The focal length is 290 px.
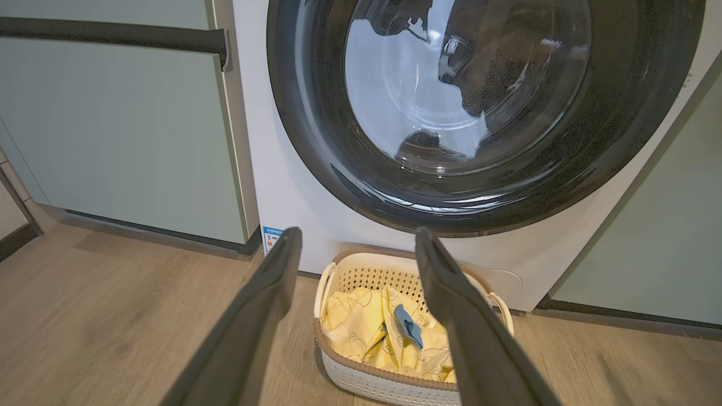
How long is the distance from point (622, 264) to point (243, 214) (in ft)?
2.343

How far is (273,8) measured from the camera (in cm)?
32.7

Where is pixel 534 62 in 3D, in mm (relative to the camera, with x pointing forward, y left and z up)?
(350, -213, 173)

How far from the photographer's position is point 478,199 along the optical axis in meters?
0.436

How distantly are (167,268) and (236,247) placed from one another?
6.85 inches

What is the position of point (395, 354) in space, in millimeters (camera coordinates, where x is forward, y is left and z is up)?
(459, -54, -236)

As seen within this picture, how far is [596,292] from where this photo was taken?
22.30 inches

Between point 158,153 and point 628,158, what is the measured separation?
2.354 feet

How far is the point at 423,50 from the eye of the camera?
367mm

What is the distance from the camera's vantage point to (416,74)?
386 millimetres

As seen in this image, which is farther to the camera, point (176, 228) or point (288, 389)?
point (176, 228)

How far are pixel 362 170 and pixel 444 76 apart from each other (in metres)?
0.173

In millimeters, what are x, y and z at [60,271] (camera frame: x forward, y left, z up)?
(654, 704, -162)

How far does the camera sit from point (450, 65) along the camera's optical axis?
373 mm

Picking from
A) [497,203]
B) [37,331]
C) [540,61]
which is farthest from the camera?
[37,331]

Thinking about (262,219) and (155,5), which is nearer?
(155,5)

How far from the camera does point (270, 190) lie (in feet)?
1.739

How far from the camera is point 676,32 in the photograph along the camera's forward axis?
10.62 inches

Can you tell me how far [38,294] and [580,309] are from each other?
1.177 m

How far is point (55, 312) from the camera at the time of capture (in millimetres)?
573

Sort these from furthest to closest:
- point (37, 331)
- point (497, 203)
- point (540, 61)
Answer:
point (37, 331), point (497, 203), point (540, 61)

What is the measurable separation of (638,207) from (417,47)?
0.418 metres

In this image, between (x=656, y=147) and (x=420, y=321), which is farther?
(x=420, y=321)
